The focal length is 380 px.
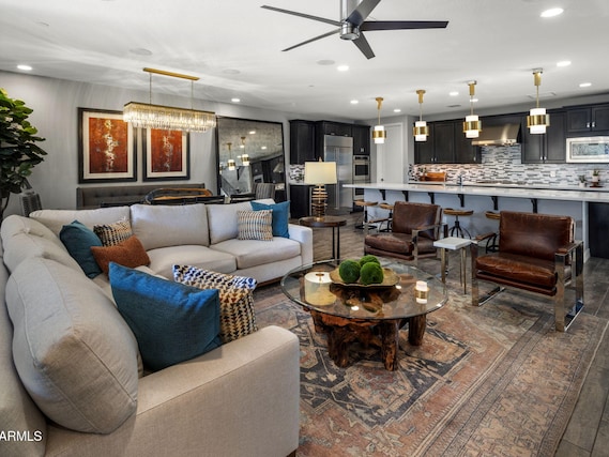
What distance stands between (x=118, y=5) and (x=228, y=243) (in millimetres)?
2315

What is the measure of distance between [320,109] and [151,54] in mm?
4712

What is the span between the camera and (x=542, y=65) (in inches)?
192

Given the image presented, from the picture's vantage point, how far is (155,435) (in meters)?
1.12

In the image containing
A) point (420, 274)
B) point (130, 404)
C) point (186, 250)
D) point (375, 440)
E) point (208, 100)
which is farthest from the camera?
point (208, 100)

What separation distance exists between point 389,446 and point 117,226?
2.80 meters

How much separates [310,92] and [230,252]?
386 centimetres

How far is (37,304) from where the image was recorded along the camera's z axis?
1.12 meters

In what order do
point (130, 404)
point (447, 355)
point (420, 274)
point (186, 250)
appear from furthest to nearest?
point (186, 250) > point (420, 274) > point (447, 355) > point (130, 404)

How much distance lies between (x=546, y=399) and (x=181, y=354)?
6.39 feet

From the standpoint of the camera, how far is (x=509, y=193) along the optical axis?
5.56m

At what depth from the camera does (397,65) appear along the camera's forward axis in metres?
4.88

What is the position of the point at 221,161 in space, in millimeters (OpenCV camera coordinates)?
(-1678, -1357, 7606)

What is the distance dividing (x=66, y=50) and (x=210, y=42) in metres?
1.67

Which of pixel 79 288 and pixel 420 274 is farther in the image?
pixel 420 274

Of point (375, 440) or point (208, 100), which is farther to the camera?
point (208, 100)

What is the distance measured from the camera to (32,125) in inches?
213

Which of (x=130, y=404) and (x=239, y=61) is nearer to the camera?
(x=130, y=404)

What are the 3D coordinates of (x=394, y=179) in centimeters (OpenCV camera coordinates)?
(239, -131, 1000)

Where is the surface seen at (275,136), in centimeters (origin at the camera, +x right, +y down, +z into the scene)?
(-65, -209, 857)

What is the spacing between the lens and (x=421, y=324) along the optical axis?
8.63 ft

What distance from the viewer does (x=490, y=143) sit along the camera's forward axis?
26.1ft

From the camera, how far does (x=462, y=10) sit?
10.4 ft
